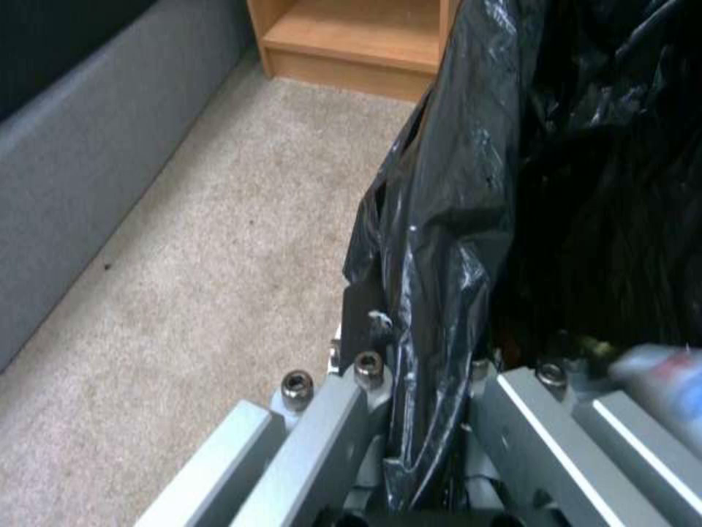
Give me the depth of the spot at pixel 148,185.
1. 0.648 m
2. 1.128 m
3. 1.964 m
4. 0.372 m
1.
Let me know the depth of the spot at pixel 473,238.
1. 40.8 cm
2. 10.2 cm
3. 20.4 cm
2.
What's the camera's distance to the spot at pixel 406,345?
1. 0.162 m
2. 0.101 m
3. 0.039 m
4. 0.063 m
2.
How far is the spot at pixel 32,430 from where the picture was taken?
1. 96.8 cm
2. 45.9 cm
2.
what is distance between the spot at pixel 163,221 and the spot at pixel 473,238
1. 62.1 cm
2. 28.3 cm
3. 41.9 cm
1.
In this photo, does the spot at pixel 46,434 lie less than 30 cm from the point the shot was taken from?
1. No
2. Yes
1.
